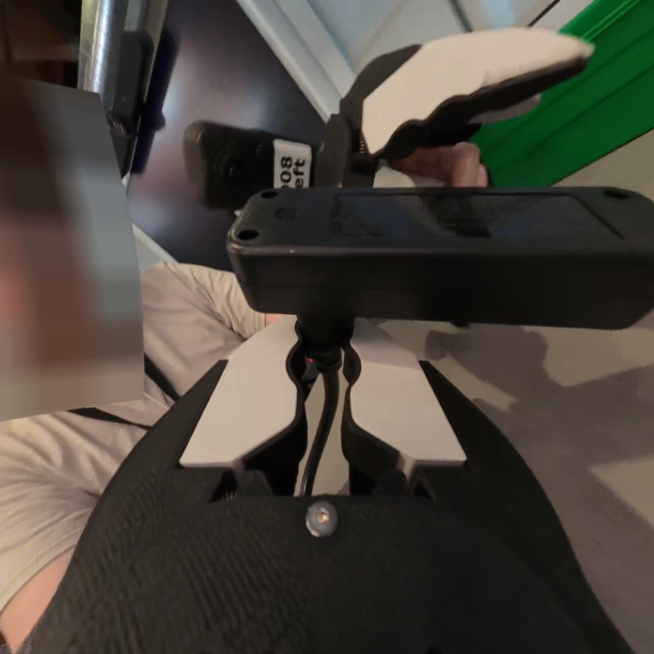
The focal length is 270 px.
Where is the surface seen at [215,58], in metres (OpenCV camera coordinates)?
(-0.486, -1.175, 1.199)

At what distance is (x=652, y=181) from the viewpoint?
0.211 metres

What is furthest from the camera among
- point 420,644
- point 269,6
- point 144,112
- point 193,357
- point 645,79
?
point 269,6

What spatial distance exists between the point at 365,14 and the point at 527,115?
2741 millimetres

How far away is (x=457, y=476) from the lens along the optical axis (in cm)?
6.1

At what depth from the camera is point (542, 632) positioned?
3.8cm

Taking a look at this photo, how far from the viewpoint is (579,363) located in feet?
0.511

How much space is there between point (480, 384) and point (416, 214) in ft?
0.515

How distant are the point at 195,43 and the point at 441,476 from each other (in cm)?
180.0

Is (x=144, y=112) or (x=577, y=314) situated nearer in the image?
(x=577, y=314)

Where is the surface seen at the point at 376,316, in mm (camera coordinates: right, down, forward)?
(16, -3, 88)

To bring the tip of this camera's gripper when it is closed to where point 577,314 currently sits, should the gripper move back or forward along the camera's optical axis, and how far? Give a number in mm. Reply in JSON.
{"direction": "back", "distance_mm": 67}

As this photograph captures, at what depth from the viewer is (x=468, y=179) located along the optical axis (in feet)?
0.518

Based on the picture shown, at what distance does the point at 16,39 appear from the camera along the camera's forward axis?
199.3cm

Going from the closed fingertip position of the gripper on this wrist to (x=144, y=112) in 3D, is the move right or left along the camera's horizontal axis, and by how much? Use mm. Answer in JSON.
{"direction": "left", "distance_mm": 995}

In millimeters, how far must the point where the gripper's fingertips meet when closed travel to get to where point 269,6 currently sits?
3065

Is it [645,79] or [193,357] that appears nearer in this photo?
[645,79]

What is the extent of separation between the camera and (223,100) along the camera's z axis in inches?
51.21

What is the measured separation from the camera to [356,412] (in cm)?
7.5

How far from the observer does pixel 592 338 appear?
161mm

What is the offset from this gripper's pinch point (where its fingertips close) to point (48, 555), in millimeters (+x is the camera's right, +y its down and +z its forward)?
(-241, 205, 93)

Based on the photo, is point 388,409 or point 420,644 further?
point 388,409

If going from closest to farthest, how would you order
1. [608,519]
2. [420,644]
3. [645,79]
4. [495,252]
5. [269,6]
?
[420,644] < [495,252] < [608,519] < [645,79] < [269,6]

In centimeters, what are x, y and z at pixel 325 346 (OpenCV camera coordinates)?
(-0.1, 0.8, 11.3)

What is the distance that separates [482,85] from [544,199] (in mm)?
38

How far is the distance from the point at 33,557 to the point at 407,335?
1.293 feet

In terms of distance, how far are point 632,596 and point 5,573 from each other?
408mm
